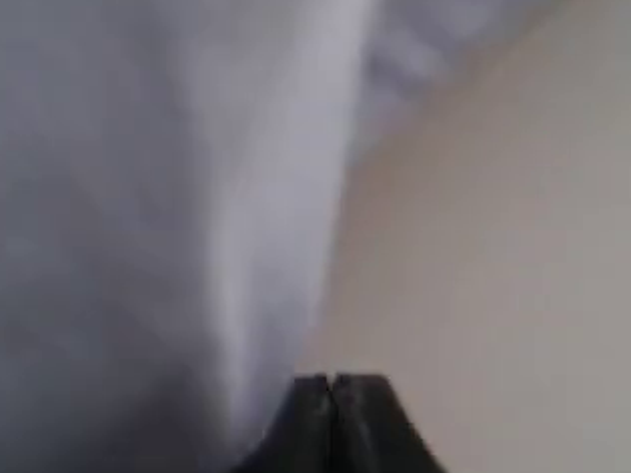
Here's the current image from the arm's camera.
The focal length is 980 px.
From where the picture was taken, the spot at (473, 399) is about 143 mm away.
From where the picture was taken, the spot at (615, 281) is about 144 mm away.
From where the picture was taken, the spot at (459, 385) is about 143 mm away.
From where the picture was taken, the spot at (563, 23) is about 150 mm away.
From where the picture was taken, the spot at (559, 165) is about 147 mm away.
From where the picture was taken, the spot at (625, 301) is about 144 mm away.
